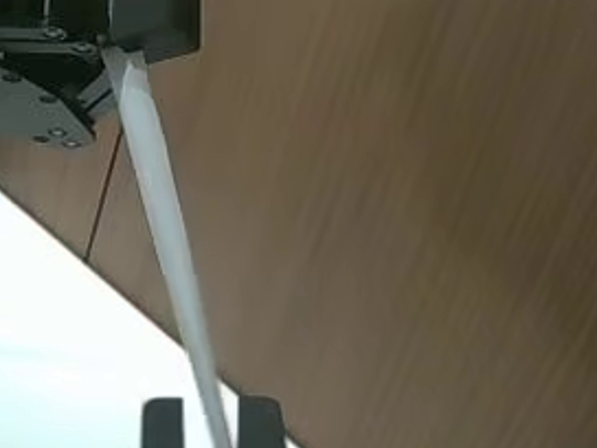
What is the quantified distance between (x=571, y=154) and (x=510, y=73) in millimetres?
58

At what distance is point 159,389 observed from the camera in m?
0.612

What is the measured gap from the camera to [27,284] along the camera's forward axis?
2.276ft

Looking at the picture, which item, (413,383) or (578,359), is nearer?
(578,359)

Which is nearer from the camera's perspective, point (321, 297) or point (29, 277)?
point (321, 297)

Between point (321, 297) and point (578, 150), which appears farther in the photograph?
point (321, 297)

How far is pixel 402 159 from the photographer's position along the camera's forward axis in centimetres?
55.0

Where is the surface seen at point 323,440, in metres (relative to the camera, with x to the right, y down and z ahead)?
(0.016, 0.148, 0.596)

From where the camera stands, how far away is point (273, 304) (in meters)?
0.624

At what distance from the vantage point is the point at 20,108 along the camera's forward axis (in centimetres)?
24.5

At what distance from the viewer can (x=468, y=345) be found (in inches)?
20.62

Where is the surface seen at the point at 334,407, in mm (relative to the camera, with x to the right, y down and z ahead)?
(23, 123, 590)

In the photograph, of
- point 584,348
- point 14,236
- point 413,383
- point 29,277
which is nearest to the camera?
point 584,348

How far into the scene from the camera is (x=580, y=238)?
481 mm

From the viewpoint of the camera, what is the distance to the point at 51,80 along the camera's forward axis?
239mm

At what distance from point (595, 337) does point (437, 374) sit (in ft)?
0.322

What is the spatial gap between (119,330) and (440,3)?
13.49 inches

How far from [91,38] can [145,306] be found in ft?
1.732

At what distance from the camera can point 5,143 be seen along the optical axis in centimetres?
87.6

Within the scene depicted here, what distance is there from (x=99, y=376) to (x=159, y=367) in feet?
0.178

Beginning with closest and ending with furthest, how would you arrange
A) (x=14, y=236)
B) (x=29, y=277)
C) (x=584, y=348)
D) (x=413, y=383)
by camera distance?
(x=584, y=348)
(x=413, y=383)
(x=29, y=277)
(x=14, y=236)

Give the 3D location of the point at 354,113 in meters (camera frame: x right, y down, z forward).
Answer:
(0.034, -0.072, 0.573)

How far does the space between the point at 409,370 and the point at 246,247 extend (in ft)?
0.517
